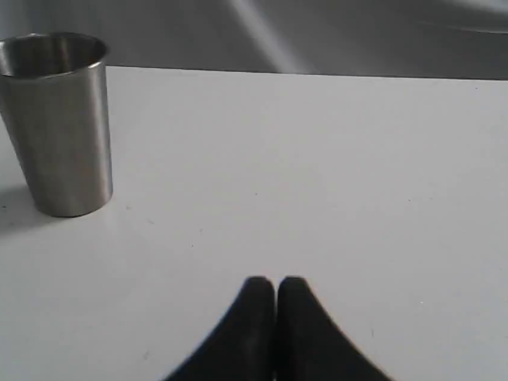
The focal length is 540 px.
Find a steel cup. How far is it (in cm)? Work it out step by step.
Position in the image: (51, 122)
Endpoints: (40, 34), (46, 214)
Size in pixels = sqrt((46 - 40)**2 + (214 - 34)**2) = 180 px
Real size ~ 13.9 cm
Distance = focal length * real size / size in pixels = 540 * 13.9 / 180 = 41.7 cm
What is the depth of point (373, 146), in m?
0.554
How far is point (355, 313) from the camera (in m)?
0.359
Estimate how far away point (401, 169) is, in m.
0.517
